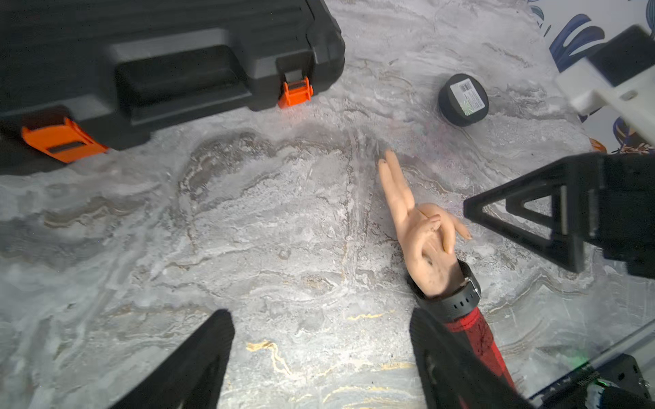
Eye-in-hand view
(1) please estimate depth for the white label near (464, 99)
Reply in plain English.
Solution: The white label near (464, 99) appears at a camera distance of 0.368 m.
(2) I want to know how far point (270, 139) is from the camera. Reply in plain English.
Solution: Point (270, 139) sits 0.298 m from the camera.
(3) need distance the white label near (464, 99) to point (221, 130)
Reply in plain English.
Solution: From the white label near (464, 99) to point (221, 130) it is 0.370 m.
(4) does the camera sit more than 0.5 m from point (221, 130)
Write 1 for yes and 0 for no.
Solution: 0
